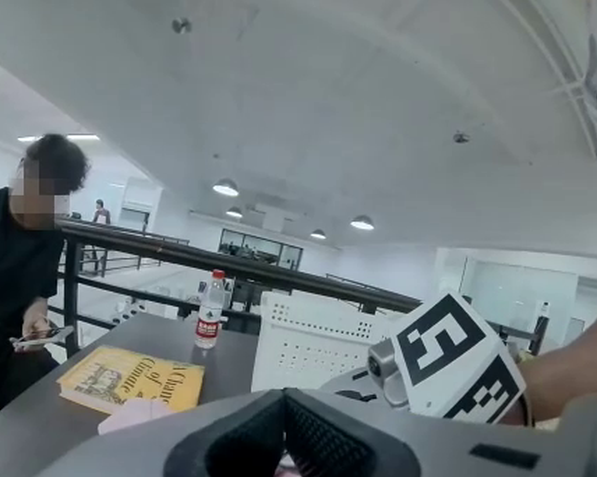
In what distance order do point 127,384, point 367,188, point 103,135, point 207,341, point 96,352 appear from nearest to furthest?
point 127,384 → point 96,352 → point 207,341 → point 103,135 → point 367,188

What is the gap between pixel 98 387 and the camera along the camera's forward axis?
188 mm

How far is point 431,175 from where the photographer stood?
3587mm

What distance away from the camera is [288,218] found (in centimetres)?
619.6

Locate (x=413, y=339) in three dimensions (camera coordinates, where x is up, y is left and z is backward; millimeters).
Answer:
(-68, -84, -131)

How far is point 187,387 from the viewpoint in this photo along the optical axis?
0.284 meters

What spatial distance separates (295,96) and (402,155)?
1931 mm

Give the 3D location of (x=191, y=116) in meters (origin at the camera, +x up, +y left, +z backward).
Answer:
(2.206, 1.773, -3.284)

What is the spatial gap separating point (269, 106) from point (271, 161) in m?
1.392

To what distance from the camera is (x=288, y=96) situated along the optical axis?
2.855 m

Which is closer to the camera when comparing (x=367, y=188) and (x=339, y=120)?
(x=339, y=120)

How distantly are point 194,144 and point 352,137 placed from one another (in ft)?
9.980

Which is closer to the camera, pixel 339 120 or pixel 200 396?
pixel 200 396

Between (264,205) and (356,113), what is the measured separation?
3810 millimetres

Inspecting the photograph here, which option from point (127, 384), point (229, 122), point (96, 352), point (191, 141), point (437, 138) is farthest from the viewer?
point (191, 141)

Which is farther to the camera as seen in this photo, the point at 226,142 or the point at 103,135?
the point at 226,142

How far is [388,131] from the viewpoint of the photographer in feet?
10.022

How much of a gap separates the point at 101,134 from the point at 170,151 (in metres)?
1.621

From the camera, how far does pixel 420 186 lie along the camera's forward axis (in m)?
3.985

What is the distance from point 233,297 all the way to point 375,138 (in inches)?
237.84

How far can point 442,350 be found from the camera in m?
0.103

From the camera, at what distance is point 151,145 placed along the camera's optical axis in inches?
119.23

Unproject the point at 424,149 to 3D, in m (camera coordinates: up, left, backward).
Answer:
(1.450, -1.982, -3.119)
